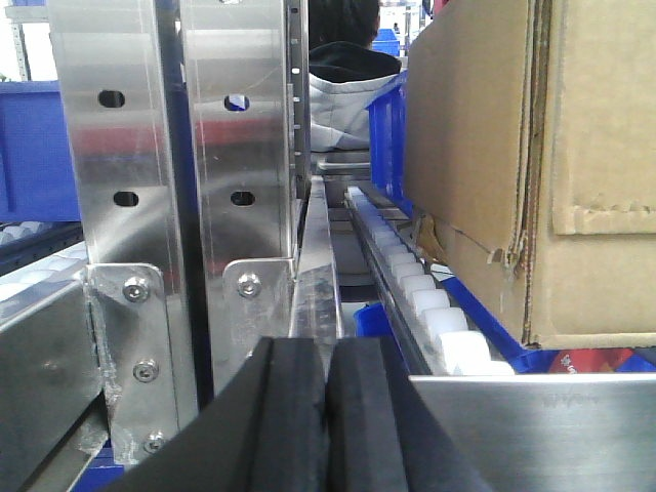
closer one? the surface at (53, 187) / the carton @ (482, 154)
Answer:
carton @ (482, 154)
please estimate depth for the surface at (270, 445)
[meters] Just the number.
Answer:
0.07
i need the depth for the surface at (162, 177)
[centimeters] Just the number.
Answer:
26
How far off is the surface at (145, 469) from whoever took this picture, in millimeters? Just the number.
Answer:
66
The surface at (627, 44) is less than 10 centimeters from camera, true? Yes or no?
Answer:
No
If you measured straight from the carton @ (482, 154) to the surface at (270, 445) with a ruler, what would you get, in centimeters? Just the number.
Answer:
25
